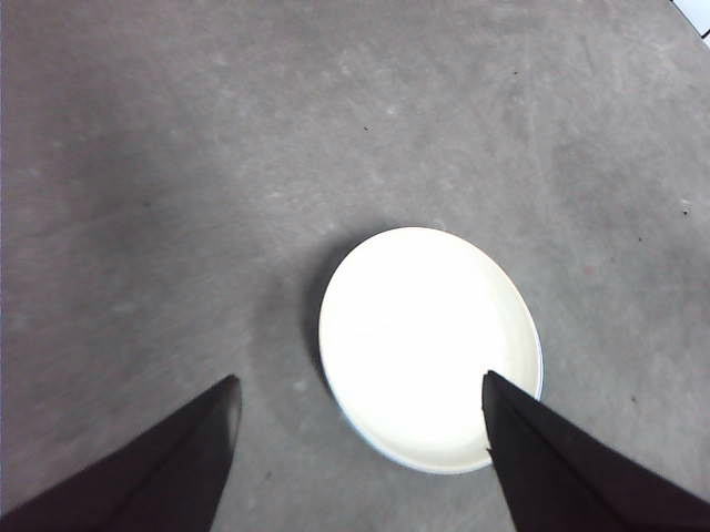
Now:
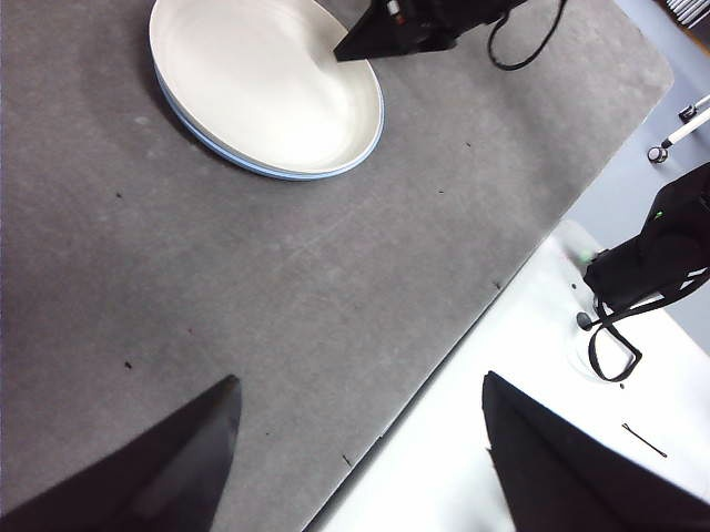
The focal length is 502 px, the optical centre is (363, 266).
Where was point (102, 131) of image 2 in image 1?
[262, 404]
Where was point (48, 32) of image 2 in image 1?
[229, 292]
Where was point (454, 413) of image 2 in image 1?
out of view
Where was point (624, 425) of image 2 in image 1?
out of view
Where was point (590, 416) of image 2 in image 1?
out of view
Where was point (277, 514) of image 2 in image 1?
out of view
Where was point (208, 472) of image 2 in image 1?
on the gripper
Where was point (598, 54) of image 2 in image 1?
out of view
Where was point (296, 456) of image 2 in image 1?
out of view
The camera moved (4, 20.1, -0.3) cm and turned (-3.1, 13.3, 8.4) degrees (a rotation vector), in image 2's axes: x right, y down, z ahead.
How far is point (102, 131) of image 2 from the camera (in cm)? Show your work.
Same point in image 1: (262, 404)
Lens distortion: small
Corrected for the turn = (262, 404) rotated by (3.1, -13.3, -8.4) degrees = (157, 407)
Disparity in y = 407 - 131 = 276 px
Pixels from centre = 407 - 266 = 141 px
Depth = (focal length * move down - pixels from centre * move ahead) / disparity = (502 * 20.1 - 141 * (-0.3)) / 276 = (10090.2 - (-42.3)) / 276 = 10132.5 / 276 = 36.7 cm
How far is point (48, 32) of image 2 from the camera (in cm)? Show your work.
Same point in image 1: (229, 292)
Lens distortion: small
Corrected for the turn = (229, 292) rotated by (3.1, -13.3, -8.4) degrees = (98, 296)
Disparity in y = 296 - 32 = 264 px
Pixels from centre = 296 - 266 = 30 px
Depth = (focal length * move down - pixels from centre * move ahead) / disparity = (502 * 20.1 - 30 * (-0.3)) / 264 = (10090.2 - (-9)) / 264 = 10099.2 / 264 = 38.3 cm
